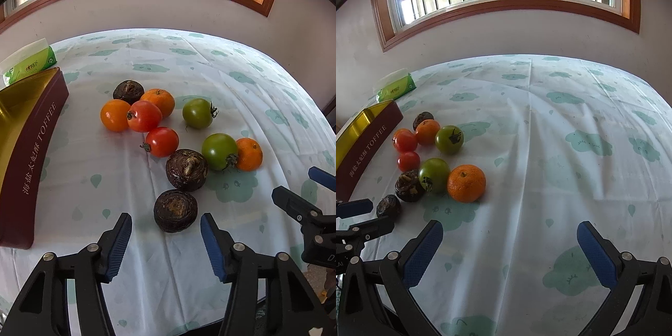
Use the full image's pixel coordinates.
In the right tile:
Where along the depth axis is the spot at column 508, row 266, counting from the camera? Answer in a sentence.
The spot at column 508, row 266 sits about 0.115 metres away.

Check: the orange at column 466, row 183 nearer than 0.09 metres to camera?
no

Next, the distance between the orange at column 466, row 183 and the spot at column 464, row 118. Tell me briefly.
0.149 metres or so.

depth from camera for the spot at column 532, row 161
Tell me briefly.
Close to 0.179 metres.

How far off is the spot at column 464, row 118 from whoever took this picture? Answer in a sentence.
I'd estimate 0.250 metres.

how far away is the spot at column 583, row 290 from the camera in this shot
Tell me briefly.
Estimated at 0.091 metres.

